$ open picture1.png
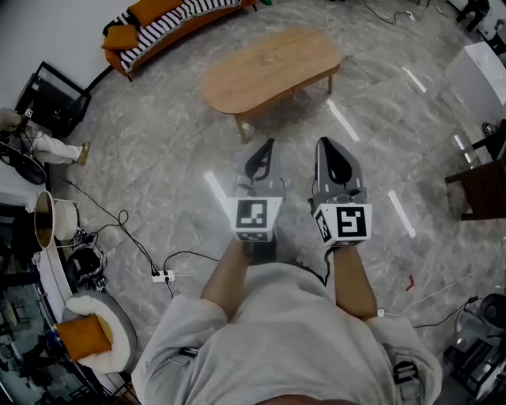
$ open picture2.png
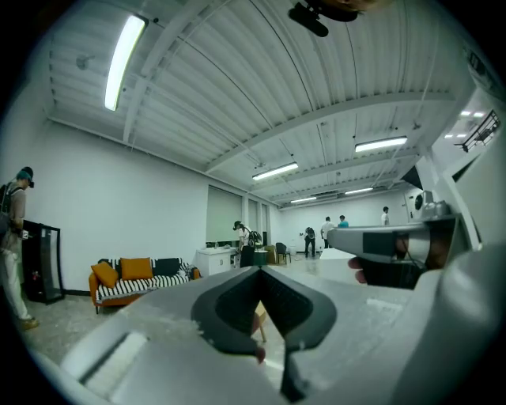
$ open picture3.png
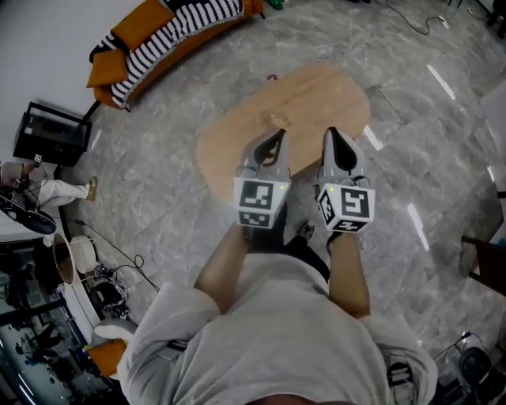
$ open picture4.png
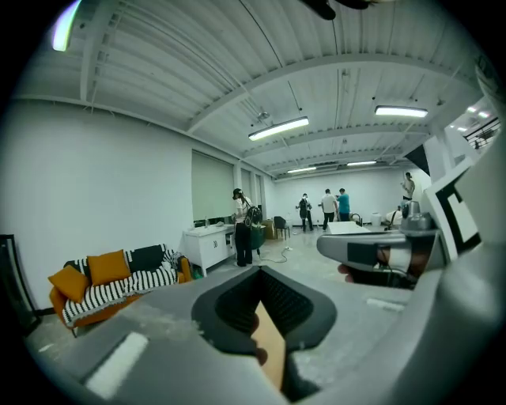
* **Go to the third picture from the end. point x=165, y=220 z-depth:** 2.07 meters
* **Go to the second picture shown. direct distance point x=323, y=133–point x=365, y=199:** 4.47 meters
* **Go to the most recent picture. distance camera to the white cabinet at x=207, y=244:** 1.90 meters
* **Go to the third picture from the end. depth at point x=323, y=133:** 1.89 meters
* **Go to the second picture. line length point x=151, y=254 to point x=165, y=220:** 0.71 meters
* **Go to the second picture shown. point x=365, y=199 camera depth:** 4.28 meters
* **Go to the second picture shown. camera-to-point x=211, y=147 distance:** 2.22 meters
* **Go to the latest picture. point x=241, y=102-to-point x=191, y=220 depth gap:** 0.56 meters
